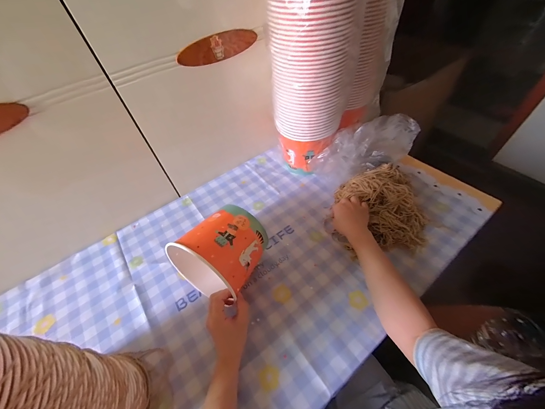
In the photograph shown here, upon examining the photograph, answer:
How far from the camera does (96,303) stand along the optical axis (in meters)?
0.49

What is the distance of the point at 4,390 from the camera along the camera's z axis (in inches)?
7.76

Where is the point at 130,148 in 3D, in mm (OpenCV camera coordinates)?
(-483, -191, 783)

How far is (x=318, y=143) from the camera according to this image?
58.4cm

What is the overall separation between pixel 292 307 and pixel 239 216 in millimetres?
209

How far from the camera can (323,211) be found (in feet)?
1.99

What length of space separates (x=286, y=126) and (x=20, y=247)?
2.400 ft

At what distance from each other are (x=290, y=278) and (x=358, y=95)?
0.51 metres

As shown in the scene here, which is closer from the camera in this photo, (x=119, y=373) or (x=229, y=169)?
(x=119, y=373)

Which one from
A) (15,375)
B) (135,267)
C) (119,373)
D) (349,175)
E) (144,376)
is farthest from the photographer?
(349,175)

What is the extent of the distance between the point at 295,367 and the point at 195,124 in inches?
24.14

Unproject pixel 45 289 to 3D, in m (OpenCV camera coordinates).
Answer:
(-0.513, 0.193, 0.520)

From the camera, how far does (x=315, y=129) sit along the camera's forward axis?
0.56 metres

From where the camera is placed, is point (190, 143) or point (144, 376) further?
point (190, 143)

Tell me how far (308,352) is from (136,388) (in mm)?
283

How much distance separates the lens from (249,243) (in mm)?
425

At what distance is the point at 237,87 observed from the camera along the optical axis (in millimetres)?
673

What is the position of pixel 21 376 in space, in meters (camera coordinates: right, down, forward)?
(-0.235, 0.161, 0.214)

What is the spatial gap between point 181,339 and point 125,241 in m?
0.30

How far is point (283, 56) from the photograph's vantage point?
45.2 cm

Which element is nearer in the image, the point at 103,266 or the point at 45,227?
the point at 103,266

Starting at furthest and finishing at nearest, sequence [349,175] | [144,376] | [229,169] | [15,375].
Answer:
[229,169]
[349,175]
[144,376]
[15,375]

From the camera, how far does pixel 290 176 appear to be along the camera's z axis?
692mm
